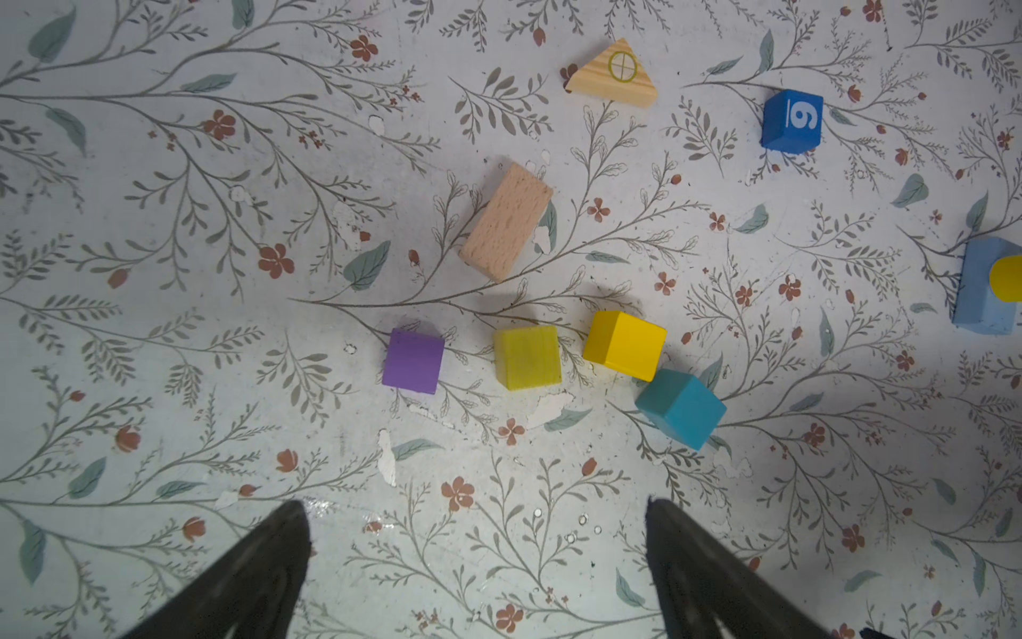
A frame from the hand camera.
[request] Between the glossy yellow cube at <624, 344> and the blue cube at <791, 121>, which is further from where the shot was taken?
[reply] The blue cube
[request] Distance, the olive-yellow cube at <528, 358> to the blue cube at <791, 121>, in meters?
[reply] 0.228 m
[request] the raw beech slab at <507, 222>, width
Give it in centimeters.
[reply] 3.1 cm
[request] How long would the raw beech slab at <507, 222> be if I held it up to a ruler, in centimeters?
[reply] 6.1 cm
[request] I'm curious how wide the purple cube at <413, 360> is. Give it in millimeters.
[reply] 30 mm
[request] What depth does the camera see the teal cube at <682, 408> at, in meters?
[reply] 0.203 m
